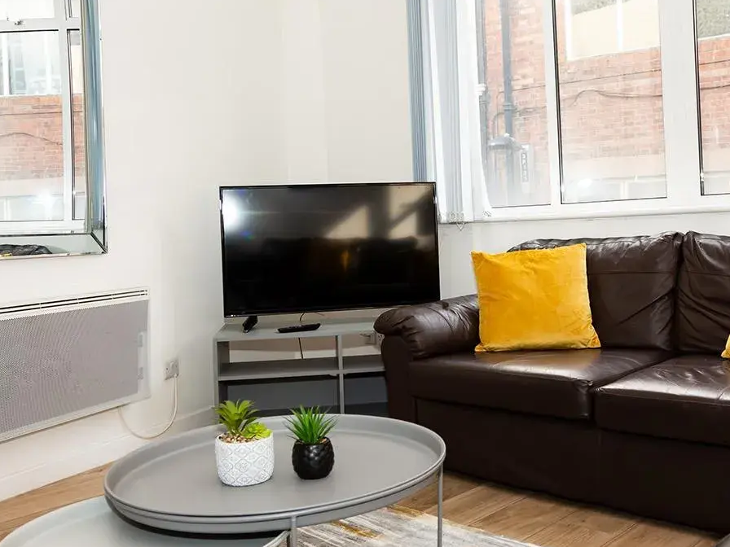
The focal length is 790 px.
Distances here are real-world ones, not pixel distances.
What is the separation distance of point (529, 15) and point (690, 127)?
1.15 metres

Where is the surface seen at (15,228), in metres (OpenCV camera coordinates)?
(-1.39, -0.18, 3.23)

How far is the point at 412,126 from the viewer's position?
434 cm

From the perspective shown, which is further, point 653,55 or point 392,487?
point 653,55

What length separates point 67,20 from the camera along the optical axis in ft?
11.3

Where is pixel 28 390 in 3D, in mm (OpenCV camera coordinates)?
(-1310, 452, 3192)

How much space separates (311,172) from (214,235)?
0.82 metres

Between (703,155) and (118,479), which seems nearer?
(118,479)

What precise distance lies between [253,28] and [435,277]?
186 centimetres

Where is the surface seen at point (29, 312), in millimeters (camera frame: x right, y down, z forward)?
(-1315, 148, 3202)

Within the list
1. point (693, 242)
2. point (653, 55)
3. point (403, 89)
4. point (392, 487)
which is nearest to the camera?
point (392, 487)

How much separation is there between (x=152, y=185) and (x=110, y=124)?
1.23ft

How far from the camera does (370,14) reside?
4583 millimetres

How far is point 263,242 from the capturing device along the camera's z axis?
392 cm

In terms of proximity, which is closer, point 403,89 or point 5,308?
point 5,308

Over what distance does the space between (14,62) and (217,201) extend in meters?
1.33

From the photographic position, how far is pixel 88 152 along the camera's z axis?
3.52 meters

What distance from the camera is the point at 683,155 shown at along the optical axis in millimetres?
3498

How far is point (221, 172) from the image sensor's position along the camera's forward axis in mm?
4350

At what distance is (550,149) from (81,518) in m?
3.02

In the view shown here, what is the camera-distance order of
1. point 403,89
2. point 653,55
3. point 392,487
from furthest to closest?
1. point 403,89
2. point 653,55
3. point 392,487

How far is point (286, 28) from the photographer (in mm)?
4814

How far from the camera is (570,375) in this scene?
8.79 ft
